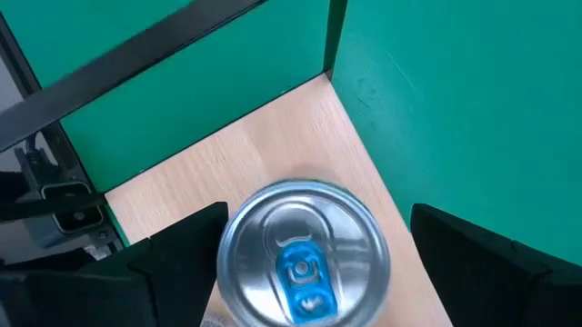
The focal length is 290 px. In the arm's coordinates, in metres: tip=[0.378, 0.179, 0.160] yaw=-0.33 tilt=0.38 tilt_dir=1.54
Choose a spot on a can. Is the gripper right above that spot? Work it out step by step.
Can: pixel (304, 258)
Going straight down, the gripper lands at: (321, 215)
Error right in the picture ≈ -0.004 m
Error up in the picture ≈ -0.009 m
Picture right, in the arm's axes = (cos(yaw), sin(yaw)) = (cos(-0.33), sin(-0.33)) = (0.946, -0.324)
Picture up, in the arm's axes = (-sin(yaw), cos(yaw)) = (0.324, 0.946)
Move = error right × picture right + error up × picture up = -0.004 × (0.946, -0.324) + (-0.009) × (0.324, 0.946) = (-0.007, -0.007) m
Goal = tip + move = (0.378, 0.179) + (-0.007, -0.007) = (0.371, 0.172) m
Length of the move = √((-0.007)² + (-0.007)²) = 0.010 m
Lined up (within 0.02 m)? 0.010 < 0.02, so yes
